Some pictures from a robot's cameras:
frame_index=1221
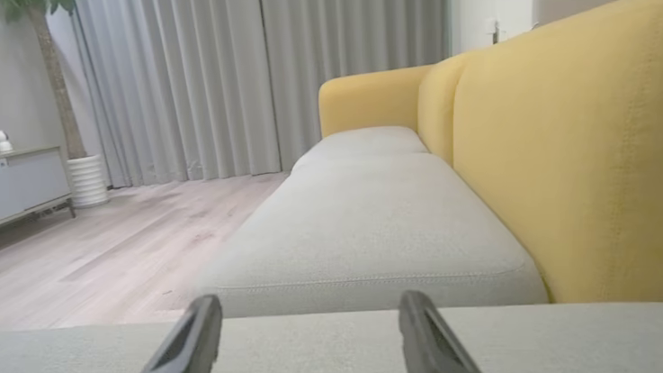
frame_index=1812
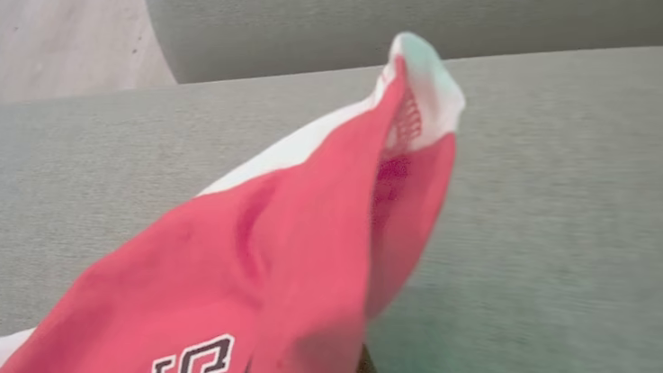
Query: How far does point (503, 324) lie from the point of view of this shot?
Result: The photo places point (503, 324) at a depth of 0.5 feet.
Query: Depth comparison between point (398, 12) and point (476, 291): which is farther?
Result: Of point (398, 12) and point (476, 291), the one sitting further away is point (398, 12).
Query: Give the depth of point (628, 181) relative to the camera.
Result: The z-distance from the camera to point (628, 181) is 0.6 feet.
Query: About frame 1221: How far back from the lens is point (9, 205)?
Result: Looking through the camera, point (9, 205) is about 8.0 feet away.
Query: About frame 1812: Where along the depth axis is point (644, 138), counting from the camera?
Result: Relative to the camera, point (644, 138) sits at a depth of 0.6 feet.
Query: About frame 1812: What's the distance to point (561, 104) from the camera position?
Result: Point (561, 104) sits 0.7 feet from the camera.
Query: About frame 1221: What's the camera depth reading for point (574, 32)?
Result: Point (574, 32) is at a depth of 2.3 feet.
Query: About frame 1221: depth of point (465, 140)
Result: The camera sees point (465, 140) at a depth of 4.6 feet.
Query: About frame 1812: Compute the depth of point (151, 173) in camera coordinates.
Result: In camera coordinates, point (151, 173) has a depth of 0.8 feet.
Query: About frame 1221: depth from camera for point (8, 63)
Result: The estimated depth of point (8, 63) from the camera is 10.1 feet.
